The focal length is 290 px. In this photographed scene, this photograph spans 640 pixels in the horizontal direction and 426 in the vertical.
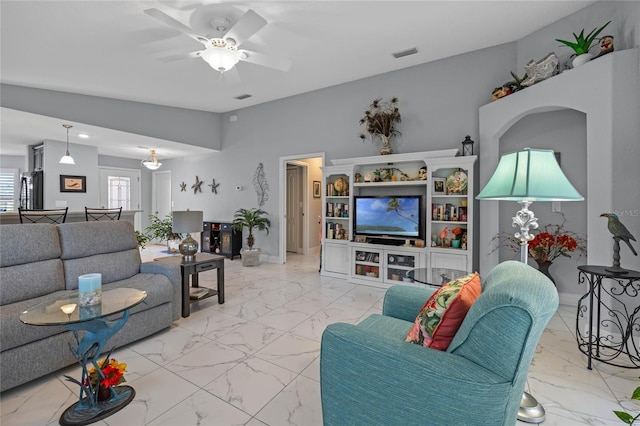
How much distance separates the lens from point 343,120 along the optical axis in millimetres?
5113

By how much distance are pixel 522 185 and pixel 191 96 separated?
549cm

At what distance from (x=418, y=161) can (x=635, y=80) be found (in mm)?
2240

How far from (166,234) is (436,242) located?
5954 millimetres

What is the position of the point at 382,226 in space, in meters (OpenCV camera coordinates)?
(0.94, 0.20, 4.37)

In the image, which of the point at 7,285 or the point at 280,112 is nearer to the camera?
the point at 7,285

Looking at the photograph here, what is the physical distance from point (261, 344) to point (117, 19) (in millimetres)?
3421

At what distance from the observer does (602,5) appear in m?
2.92

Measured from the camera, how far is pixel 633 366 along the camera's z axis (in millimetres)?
2250

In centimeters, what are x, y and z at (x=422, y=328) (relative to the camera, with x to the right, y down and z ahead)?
(49, 56, 140)

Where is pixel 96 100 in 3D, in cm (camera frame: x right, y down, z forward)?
(-371, -187, 481)

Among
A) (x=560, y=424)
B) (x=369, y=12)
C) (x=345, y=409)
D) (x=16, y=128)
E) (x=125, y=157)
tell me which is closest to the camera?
(x=345, y=409)

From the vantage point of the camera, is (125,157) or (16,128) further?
(125,157)

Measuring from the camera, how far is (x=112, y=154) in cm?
770

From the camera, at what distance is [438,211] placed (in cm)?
402

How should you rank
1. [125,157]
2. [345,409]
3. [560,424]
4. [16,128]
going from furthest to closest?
[125,157] > [16,128] > [560,424] > [345,409]

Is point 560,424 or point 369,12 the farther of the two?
point 369,12

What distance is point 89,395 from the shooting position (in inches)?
67.8

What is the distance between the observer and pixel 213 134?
6.74 metres

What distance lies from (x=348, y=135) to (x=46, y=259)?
166 inches

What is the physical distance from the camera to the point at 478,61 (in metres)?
3.96

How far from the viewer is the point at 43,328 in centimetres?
200

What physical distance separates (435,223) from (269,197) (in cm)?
341
